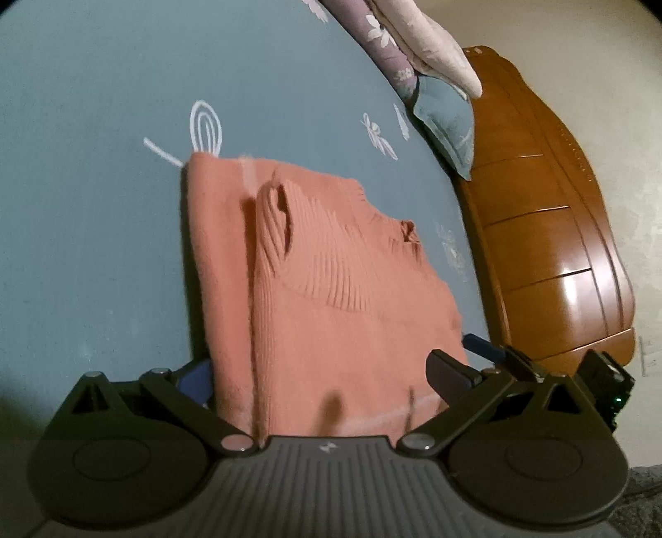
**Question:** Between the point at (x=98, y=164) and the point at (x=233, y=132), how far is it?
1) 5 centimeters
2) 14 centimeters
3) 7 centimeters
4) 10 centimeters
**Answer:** 4

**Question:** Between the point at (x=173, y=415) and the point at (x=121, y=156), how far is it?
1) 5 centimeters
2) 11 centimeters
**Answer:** 2

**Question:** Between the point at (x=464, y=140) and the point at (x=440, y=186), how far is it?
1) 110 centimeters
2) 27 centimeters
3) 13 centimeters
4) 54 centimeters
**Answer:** 2

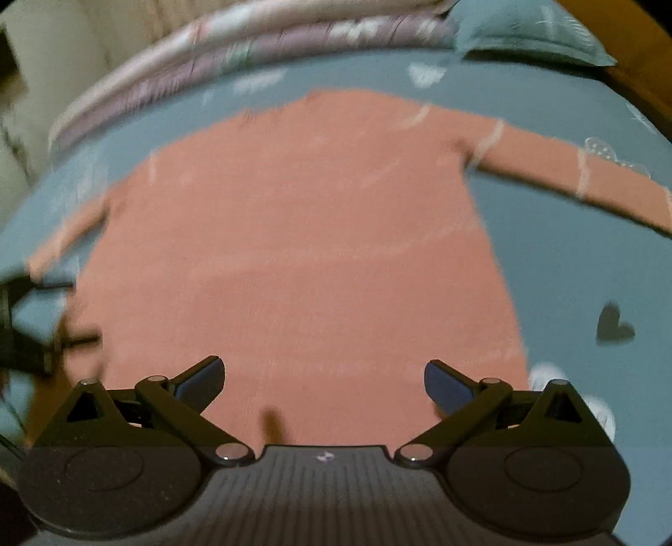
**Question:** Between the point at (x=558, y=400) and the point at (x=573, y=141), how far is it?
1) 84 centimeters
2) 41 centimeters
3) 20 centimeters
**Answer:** 2

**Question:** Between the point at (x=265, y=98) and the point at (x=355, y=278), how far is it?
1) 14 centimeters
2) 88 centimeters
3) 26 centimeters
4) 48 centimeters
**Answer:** 4

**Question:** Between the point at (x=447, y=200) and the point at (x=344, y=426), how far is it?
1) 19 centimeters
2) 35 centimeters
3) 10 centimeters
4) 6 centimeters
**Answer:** 1

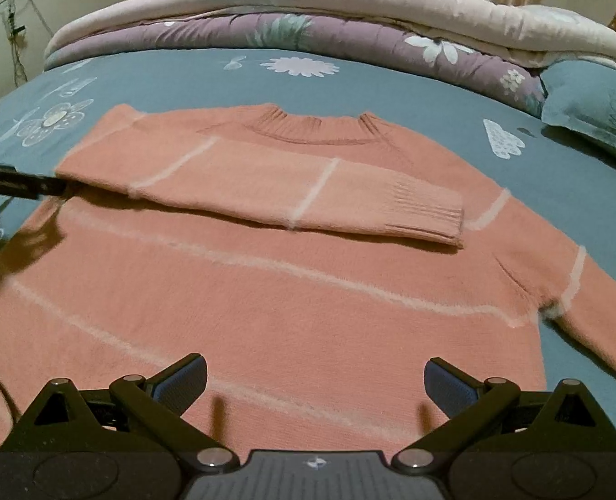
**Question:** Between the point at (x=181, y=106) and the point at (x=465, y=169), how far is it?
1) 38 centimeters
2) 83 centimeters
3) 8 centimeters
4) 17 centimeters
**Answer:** 1

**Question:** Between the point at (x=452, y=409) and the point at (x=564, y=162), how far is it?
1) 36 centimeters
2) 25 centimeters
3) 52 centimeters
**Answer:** 3

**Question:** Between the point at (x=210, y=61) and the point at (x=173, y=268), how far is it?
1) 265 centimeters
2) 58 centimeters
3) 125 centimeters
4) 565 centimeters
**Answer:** 2

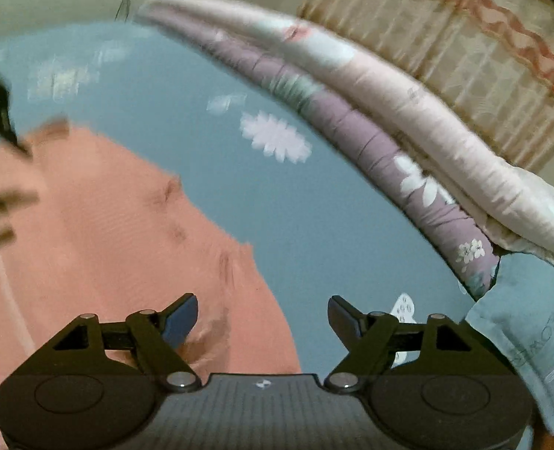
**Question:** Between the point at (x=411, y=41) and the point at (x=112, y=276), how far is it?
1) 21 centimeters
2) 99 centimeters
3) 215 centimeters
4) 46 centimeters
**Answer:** 3

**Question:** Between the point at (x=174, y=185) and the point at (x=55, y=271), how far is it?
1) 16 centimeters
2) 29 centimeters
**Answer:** 1

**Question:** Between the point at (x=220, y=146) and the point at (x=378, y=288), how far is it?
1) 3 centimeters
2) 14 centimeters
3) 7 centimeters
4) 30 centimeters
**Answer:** 4

